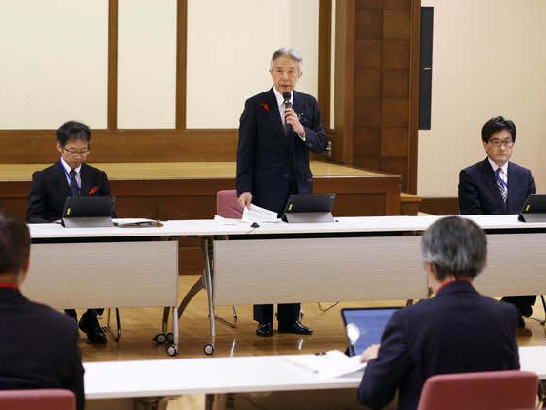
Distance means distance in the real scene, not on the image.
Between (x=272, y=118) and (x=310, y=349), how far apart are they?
1.31 m

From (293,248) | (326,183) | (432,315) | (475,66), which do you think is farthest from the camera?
(475,66)

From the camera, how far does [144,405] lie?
17.4 ft

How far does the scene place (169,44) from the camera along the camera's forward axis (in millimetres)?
16996

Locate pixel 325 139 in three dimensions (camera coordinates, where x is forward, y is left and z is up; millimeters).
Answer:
(10820, -286, 357)

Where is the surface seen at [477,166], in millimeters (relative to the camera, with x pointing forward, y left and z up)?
(11345, -1174, 221)

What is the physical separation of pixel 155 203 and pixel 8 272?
977 cm

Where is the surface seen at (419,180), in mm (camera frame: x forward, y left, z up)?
(20072, -1488, 246)

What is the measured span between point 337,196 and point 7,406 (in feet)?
34.7

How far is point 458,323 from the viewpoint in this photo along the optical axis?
16.1 ft

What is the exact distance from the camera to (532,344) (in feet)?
35.3

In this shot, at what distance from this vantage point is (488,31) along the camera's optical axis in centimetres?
2010

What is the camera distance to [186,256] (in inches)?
576

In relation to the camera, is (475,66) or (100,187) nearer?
(100,187)

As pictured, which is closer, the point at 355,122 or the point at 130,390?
the point at 130,390

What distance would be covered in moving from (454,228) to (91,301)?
4.87 meters

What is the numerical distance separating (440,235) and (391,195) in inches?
395

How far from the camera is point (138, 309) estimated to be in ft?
40.6

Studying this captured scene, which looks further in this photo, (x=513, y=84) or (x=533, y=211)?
(x=513, y=84)

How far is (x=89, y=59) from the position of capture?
16.7 metres

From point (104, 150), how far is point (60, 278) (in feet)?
23.8

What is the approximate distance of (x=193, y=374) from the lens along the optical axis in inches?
215

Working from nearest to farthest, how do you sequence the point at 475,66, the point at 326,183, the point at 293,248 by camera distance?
the point at 293,248 < the point at 326,183 < the point at 475,66
